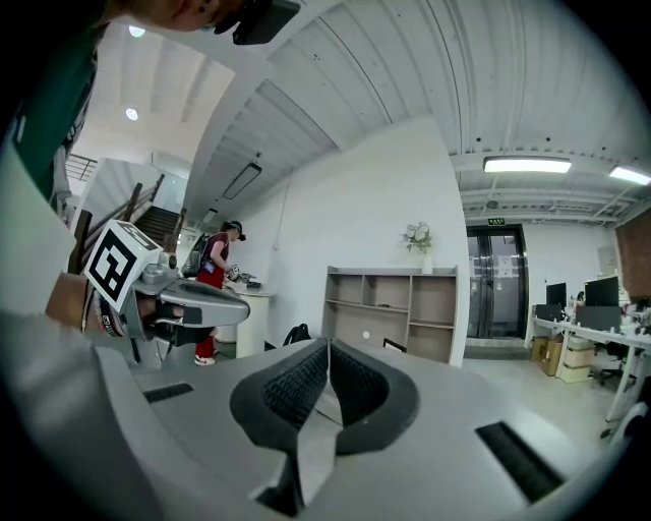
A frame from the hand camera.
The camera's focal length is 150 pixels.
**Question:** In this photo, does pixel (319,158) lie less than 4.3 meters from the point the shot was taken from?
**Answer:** yes

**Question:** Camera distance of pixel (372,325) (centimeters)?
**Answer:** 106.2 centimeters

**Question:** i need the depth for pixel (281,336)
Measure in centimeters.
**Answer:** 165.2 centimeters

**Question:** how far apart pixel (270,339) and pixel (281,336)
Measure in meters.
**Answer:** 0.245 meters

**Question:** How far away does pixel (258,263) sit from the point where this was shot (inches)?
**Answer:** 89.4 inches

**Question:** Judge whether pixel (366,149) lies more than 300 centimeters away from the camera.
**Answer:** no

